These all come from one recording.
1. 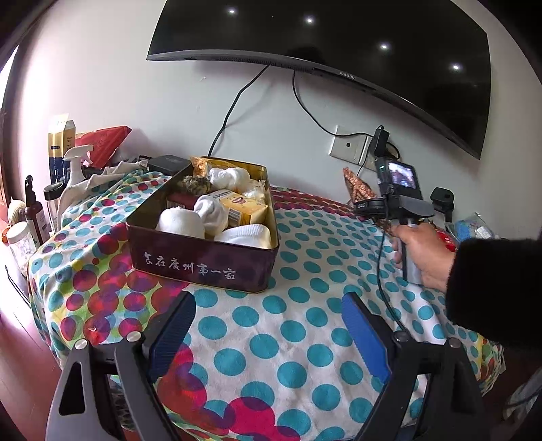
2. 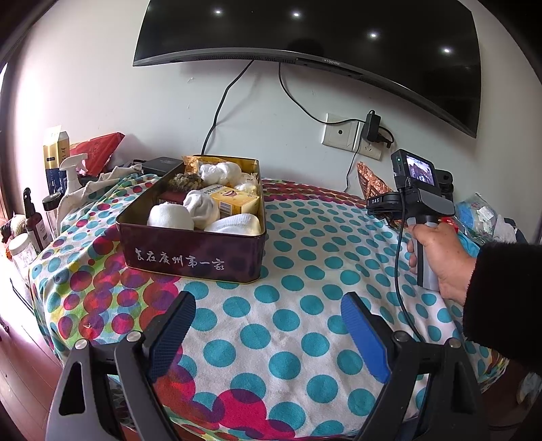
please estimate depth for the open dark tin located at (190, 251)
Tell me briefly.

About 180mm from the camera.

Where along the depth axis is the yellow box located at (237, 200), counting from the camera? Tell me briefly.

Estimated at 286mm.

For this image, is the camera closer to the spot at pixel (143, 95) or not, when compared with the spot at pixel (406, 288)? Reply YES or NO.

NO

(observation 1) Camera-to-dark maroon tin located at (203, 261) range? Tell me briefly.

Depth: 183mm.

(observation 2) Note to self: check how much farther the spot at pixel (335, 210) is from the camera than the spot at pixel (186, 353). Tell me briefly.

Estimated 288mm.

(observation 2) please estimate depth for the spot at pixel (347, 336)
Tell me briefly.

About 160mm.

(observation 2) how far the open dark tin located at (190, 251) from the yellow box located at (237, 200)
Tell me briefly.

Roughly 126mm.

